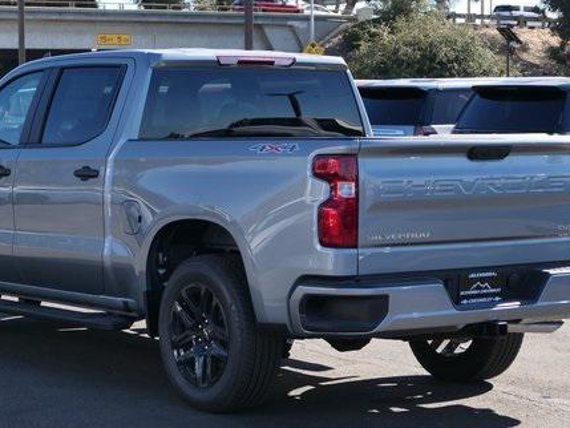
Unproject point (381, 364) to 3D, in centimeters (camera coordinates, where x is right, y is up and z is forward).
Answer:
(64, -100, 935)

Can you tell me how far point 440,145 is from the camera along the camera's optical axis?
23.5 feet

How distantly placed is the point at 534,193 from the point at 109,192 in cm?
245

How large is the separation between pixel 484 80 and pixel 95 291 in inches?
336

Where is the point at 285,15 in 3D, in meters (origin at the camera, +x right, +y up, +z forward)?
(0.00, 9.68, 69.33)

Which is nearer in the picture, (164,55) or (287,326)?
(287,326)

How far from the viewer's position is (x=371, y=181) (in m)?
6.95

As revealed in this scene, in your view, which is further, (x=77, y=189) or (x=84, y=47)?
(x=84, y=47)

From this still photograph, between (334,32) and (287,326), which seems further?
(334,32)

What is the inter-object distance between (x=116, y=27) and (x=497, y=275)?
60871 millimetres

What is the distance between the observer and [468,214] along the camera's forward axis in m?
7.32

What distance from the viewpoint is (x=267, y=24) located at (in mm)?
68418

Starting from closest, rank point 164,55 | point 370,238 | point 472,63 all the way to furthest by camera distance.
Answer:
point 370,238 < point 164,55 < point 472,63

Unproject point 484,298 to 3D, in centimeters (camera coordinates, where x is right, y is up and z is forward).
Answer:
(103, -44, 737)

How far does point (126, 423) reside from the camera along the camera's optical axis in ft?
24.4

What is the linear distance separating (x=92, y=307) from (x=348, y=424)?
75.4 inches

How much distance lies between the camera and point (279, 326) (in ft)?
23.4

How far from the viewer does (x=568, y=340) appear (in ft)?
34.1

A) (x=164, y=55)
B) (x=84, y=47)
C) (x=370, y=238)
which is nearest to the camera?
(x=370, y=238)

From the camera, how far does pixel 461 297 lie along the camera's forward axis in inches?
286

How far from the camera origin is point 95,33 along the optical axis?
67099 mm

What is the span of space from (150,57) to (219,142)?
3.48 feet

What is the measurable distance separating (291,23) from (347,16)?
15.0ft
